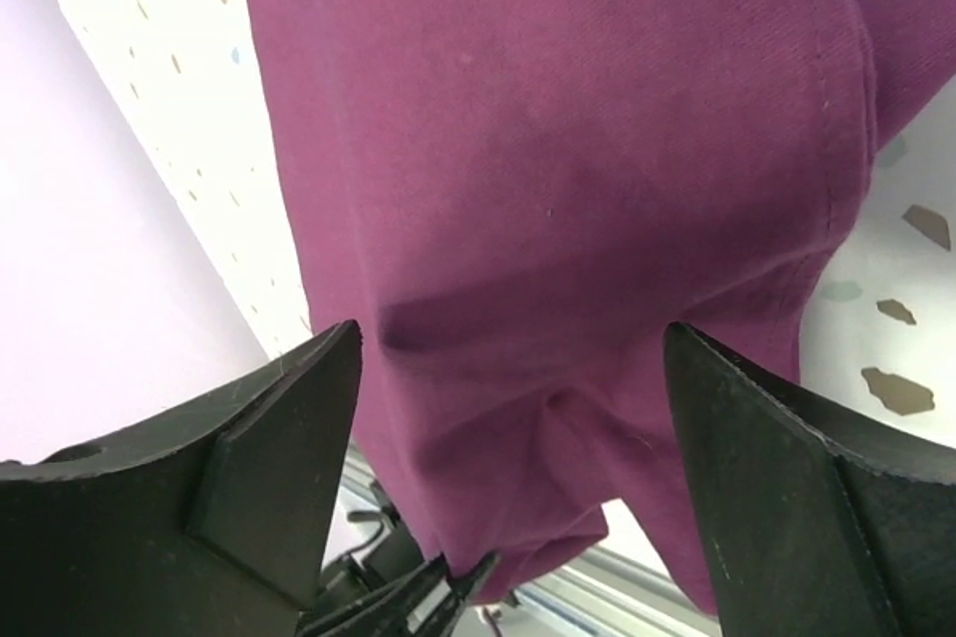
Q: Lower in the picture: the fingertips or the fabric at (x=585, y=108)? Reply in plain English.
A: The fingertips are lower in the picture.
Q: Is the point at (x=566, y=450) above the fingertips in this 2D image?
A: No.
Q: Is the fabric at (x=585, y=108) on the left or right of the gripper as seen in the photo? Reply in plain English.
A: To reach the fabric at (x=585, y=108), the hand has to go right.
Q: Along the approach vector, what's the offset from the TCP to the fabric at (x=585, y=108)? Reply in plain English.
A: In the gripper's forward direction, the gap from the tips to the fabric at (x=585, y=108) measures 16 millimeters.
